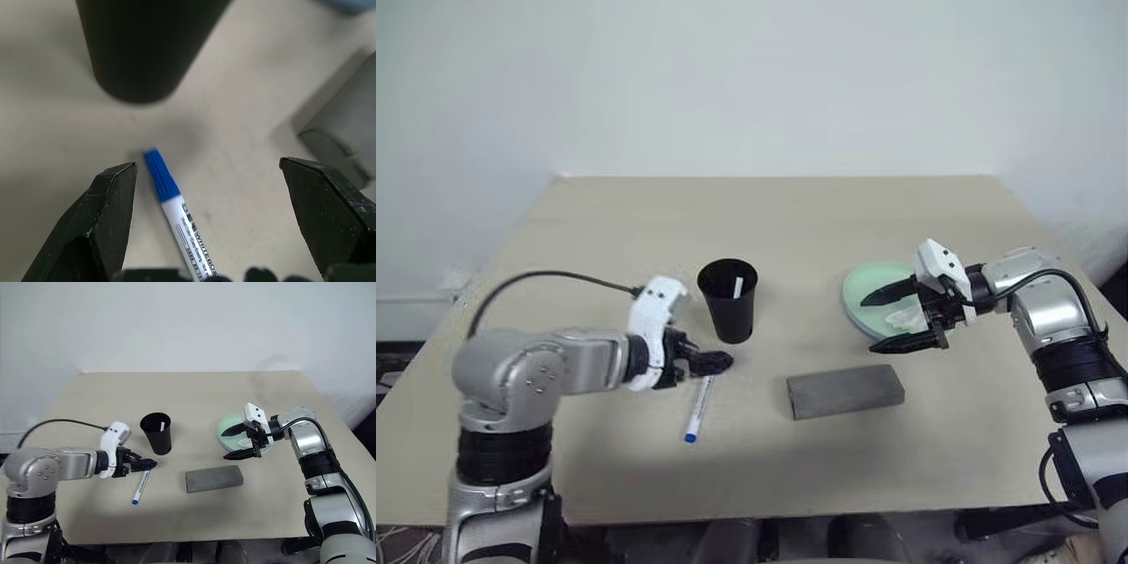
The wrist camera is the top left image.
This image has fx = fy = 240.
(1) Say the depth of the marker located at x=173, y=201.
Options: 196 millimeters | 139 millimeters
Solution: 139 millimeters
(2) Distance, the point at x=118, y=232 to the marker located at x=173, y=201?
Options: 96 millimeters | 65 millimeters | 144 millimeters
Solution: 65 millimeters
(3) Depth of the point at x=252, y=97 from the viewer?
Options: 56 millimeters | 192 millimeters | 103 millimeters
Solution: 192 millimeters
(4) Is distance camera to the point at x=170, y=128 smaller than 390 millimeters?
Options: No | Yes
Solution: Yes
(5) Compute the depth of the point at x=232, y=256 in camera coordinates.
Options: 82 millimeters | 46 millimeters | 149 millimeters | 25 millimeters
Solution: 149 millimeters
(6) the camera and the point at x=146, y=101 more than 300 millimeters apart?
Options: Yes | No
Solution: No
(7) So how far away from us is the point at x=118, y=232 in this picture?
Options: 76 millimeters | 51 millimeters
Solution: 76 millimeters
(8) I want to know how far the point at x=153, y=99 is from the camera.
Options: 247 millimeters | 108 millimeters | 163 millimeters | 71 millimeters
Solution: 163 millimeters
